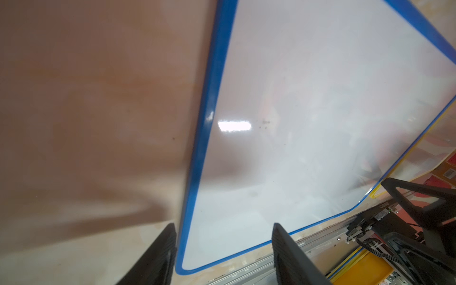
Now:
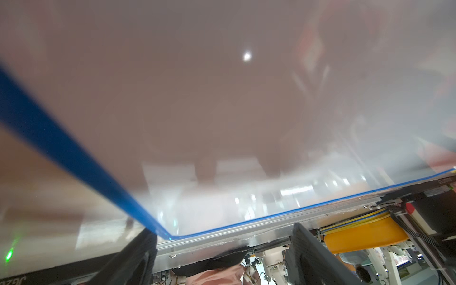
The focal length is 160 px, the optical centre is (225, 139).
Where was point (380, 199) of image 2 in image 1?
[347, 230]
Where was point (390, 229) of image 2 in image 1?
[378, 265]
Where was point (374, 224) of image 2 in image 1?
[361, 261]
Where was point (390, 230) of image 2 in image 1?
[378, 266]
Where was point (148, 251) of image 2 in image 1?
on the gripper
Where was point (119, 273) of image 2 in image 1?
on the gripper
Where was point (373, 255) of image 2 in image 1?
out of view
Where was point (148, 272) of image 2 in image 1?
on the gripper
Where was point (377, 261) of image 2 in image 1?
out of view
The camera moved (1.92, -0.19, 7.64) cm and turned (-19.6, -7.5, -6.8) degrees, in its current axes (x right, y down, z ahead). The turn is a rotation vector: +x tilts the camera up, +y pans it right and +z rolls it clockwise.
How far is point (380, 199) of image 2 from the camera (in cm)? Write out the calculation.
Same point in image 1: (347, 230)
Lens distortion: small, but non-square pixels can throw off triangulation
Depth ~ 29.4 cm
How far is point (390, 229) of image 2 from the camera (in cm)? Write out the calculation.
Same point in image 1: (378, 265)
Lens distortion: small, but non-square pixels can throw off triangulation
Depth ~ 56.2 cm
